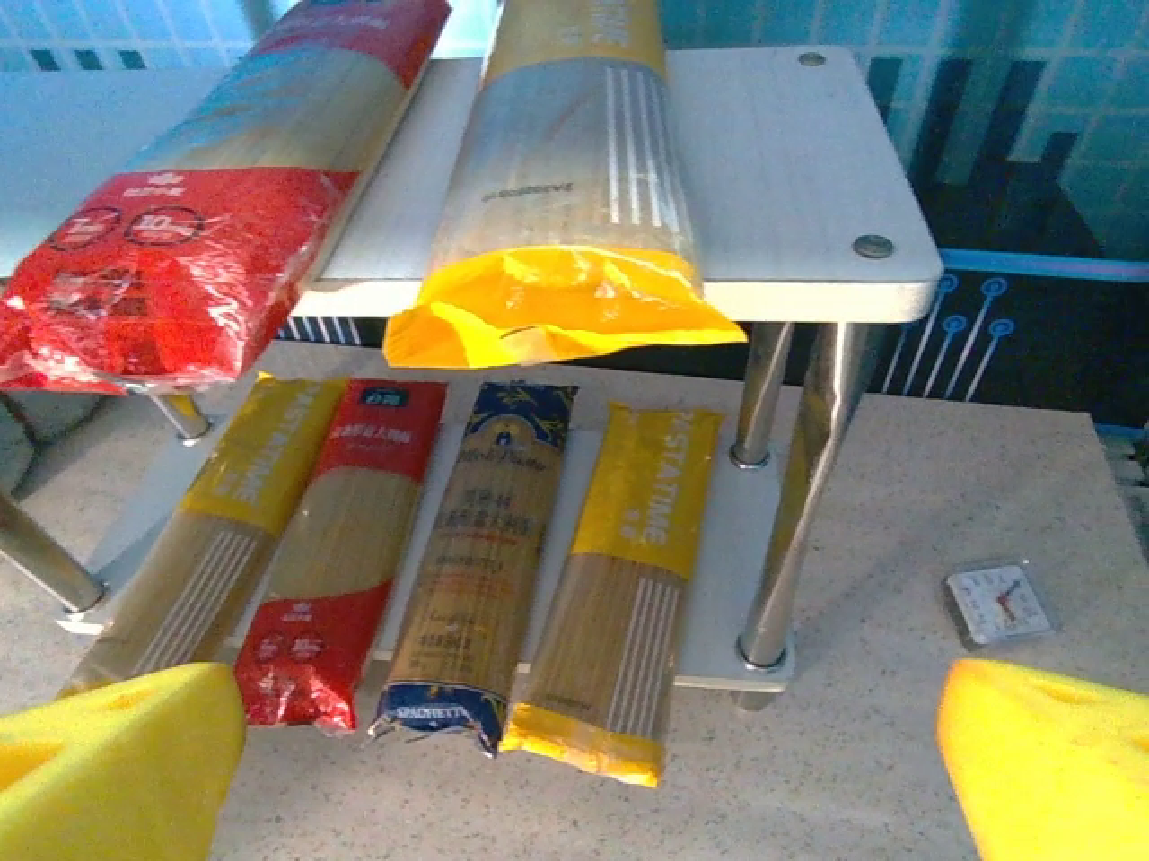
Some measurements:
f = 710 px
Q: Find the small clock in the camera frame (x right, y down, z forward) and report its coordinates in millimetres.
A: 293, 118, 488
